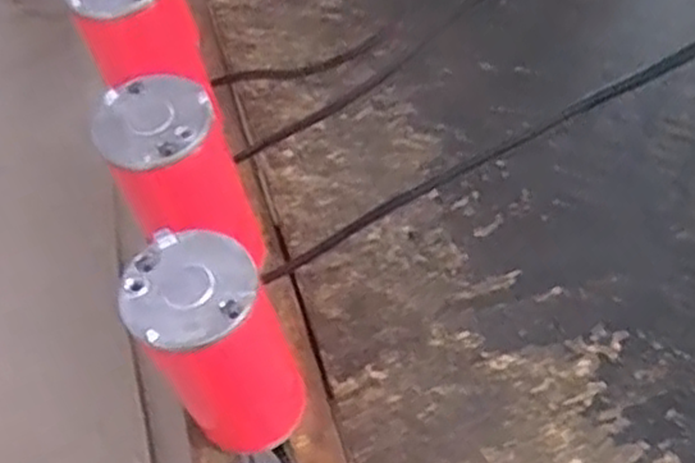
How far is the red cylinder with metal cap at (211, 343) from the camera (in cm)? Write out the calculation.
Endpoints: (151, 240), (291, 436)
Actual size ≈ 15.3 cm
Apparent size = √((291 - 151)² + (436 - 240)²) = 241 px
Focal length ≈ 810 px
Depth = focal length · actual size / apparent size = 810 · 15.3 / 241 = 51.4 cm
